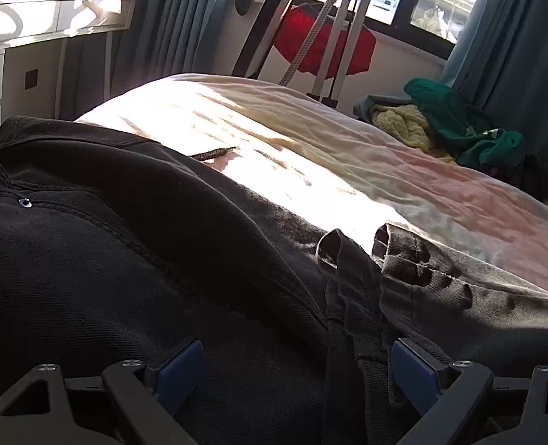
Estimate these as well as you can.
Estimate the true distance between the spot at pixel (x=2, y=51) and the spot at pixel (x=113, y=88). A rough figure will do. 93 centimetres
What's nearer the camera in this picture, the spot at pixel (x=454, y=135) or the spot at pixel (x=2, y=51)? the spot at pixel (x=2, y=51)
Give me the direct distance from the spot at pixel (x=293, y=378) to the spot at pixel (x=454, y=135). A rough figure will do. 159 centimetres
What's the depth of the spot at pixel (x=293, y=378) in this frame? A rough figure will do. 19 centimetres
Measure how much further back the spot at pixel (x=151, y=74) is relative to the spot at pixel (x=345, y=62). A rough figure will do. 58 centimetres
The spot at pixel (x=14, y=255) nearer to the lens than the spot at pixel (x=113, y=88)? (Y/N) Y
